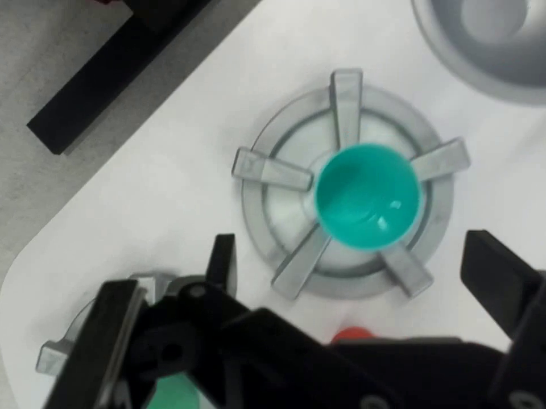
What's the camera depth reading for the point at (180, 323)?
Answer:
4.4 inches
the depth at the point at (220, 125)?
Answer:
10.6 inches
At what distance from the camera does the point at (317, 266) appear?
Answer:
10.5 inches
How far is the point at (421, 153) from where the picture was taken?
Answer:
10.1 inches
Can you tell how far the point at (348, 36) is from the camera?
Answer:
10.5 inches
Please report the distance between the lens and the point at (304, 73).
Answer:
10.6 inches
If I'm looking through this camera, how far away is the point at (323, 270)?
Answer:
10.5 inches
